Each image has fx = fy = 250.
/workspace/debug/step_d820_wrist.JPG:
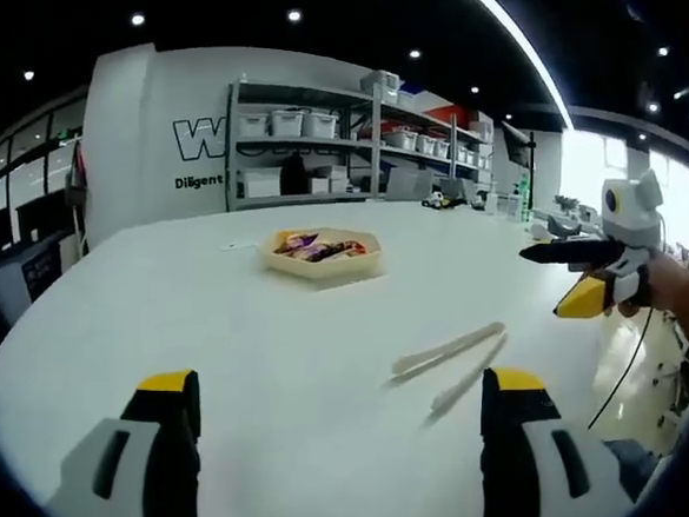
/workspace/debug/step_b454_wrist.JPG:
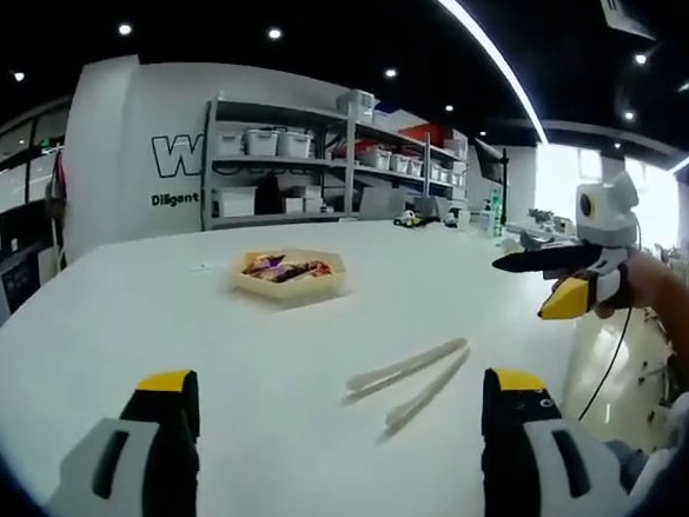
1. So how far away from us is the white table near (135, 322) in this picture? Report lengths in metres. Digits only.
0.229
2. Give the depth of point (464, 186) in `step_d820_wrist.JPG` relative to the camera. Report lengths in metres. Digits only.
2.709
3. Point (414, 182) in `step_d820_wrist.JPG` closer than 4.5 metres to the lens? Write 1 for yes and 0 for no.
1
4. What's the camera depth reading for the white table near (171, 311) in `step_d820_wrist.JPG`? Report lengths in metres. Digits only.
0.241
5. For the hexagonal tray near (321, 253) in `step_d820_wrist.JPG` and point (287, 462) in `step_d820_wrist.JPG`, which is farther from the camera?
hexagonal tray near (321, 253) in `step_d820_wrist.JPG`
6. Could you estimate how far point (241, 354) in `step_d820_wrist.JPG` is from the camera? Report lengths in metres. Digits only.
0.190
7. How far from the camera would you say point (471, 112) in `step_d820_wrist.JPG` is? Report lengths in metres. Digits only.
3.737
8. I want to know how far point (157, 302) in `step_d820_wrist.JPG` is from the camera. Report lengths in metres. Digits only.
0.258
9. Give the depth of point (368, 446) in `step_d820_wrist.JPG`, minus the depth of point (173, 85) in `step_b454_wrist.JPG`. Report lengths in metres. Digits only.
-1.558
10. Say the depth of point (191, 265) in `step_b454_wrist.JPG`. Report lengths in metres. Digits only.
0.481
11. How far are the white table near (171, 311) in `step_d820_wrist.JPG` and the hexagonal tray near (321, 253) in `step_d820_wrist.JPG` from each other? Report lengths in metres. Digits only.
0.221
